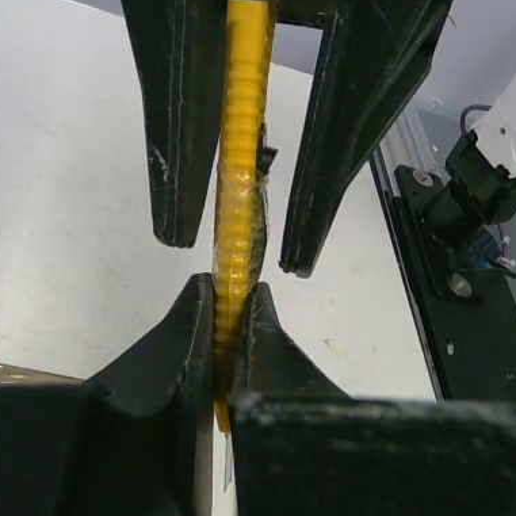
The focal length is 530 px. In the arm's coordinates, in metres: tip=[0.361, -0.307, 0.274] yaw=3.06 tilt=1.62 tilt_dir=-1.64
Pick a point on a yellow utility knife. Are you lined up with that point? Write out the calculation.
Yellow utility knife: at (244, 130)
Spot straight below the gripper: (229, 292)
Offset right in the image ≈ -0.014 m (measured parallel to the ground, though from here the point appears right of the landing spot)
Offset up in the image ≈ 0.009 m
Image right, in the arm's axes = (cos(yaw), sin(yaw)) = (cos(3.06), sin(3.06)) = (-0.997, 0.082)
Image up, in the arm's axes = (-sin(yaw), cos(yaw)) = (-0.082, -0.997)
Move = offset right · image right + offset up · image up = -0.014 · (-0.997, 0.082) + 0.009 · (-0.082, -0.997) = (0.013, -0.010) m
Target = tip + move = (0.361, -0.307) + (0.013, -0.010) = (0.374, -0.317) m
Length of the move = √(0.013² + (-0.010)²) = 0.016 m
Lined up (within 0.02 m)? 0.016 < 0.02, so yes
